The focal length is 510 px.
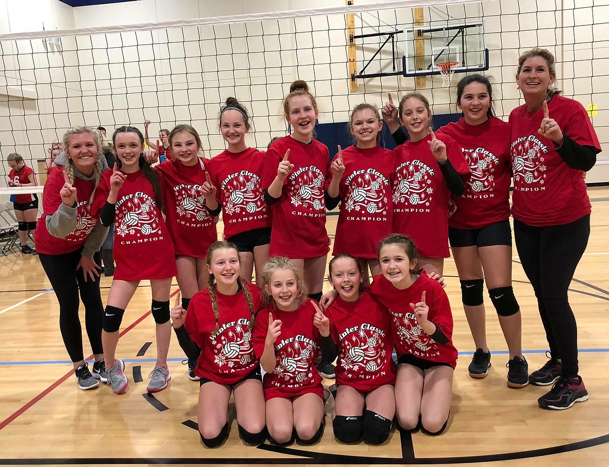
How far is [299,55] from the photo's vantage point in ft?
38.5

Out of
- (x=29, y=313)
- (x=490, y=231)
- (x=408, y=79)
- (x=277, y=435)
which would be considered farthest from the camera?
(x=408, y=79)

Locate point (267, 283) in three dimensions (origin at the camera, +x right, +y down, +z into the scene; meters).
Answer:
(-0.19, 0.26, 2.58)

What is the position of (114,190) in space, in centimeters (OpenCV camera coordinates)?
(-107, -24, 285)

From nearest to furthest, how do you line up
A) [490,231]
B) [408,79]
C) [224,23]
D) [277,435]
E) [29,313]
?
[277,435]
[490,231]
[224,23]
[29,313]
[408,79]

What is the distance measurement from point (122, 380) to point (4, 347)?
158 cm

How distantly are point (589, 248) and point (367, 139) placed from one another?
4.89 meters

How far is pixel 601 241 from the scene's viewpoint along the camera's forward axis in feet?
22.2

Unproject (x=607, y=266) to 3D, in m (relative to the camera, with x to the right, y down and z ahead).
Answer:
(3.29, 0.36, 5.50)

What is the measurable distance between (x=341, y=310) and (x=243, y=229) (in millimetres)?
778

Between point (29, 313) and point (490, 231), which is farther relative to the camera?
point (29, 313)

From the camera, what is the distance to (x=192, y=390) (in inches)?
124

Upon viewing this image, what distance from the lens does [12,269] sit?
7234 mm

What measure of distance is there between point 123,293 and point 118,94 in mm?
10222

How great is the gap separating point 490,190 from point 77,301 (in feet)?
8.47

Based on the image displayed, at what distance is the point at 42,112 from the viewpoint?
11.6 meters

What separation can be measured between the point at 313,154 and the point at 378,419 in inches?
57.5

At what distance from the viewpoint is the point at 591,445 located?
7.55ft

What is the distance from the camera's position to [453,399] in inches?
112

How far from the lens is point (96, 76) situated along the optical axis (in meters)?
12.2

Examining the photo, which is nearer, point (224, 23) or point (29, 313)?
point (224, 23)

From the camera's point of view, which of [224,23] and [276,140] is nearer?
[276,140]

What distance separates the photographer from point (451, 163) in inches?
107
